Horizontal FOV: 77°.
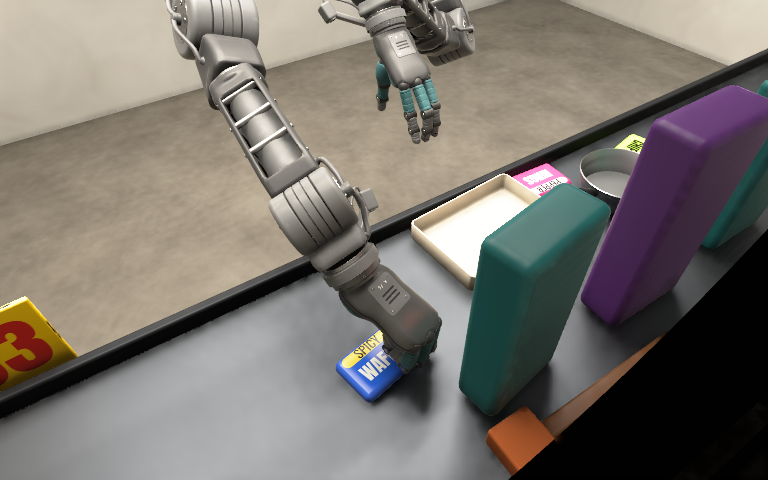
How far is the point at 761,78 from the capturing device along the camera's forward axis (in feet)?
3.504

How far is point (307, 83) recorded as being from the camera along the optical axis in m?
2.891

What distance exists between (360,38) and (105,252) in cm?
214.7

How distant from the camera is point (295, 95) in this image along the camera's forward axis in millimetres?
2793

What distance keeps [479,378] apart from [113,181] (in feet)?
7.426

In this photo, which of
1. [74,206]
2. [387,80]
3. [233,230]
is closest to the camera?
[387,80]

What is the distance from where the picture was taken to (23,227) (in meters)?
2.060

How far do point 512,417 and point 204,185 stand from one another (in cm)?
201.2

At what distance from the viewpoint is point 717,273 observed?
0.683 metres

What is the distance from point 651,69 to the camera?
2.894m

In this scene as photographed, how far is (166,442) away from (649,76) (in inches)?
123.62

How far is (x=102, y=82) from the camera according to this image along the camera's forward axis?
2588 millimetres

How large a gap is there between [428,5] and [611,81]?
2325mm

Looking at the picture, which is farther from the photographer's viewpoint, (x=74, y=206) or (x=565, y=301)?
(x=74, y=206)

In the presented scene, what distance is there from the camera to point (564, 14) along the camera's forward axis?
3.520m

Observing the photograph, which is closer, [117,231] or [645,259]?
[645,259]

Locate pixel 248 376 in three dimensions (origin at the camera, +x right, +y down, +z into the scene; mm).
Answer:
(-164, 165, 590)

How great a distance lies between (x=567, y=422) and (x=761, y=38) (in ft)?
10.430

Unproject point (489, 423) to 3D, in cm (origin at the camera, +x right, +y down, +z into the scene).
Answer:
(11.7, 20.4, 54.0)

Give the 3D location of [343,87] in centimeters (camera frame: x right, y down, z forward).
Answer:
(-23.7, -89.2, 284.4)

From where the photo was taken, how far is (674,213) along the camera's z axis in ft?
1.576

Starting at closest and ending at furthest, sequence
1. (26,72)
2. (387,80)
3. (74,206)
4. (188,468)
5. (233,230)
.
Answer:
(188,468)
(387,80)
(233,230)
(74,206)
(26,72)

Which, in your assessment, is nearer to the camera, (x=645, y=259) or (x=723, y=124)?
(x=723, y=124)
